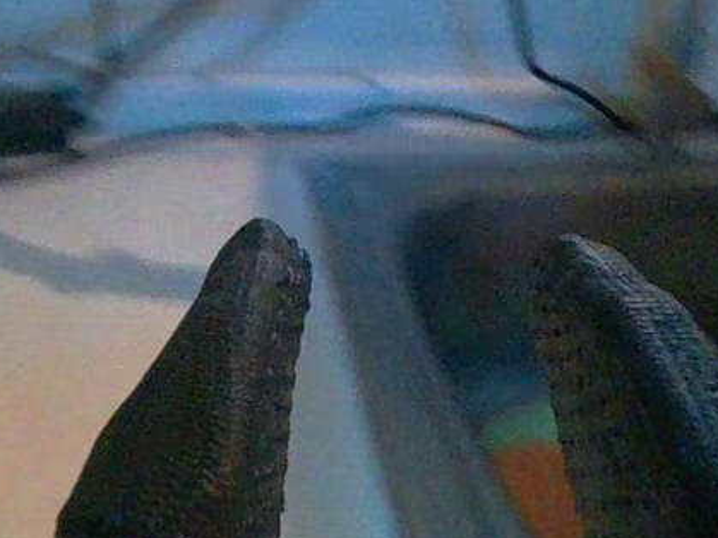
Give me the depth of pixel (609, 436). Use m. 0.07
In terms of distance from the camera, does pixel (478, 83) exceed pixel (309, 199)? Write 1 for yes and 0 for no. 1
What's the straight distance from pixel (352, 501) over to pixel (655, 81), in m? 0.37
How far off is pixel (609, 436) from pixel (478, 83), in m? 0.46
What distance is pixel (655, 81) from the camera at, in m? 0.45
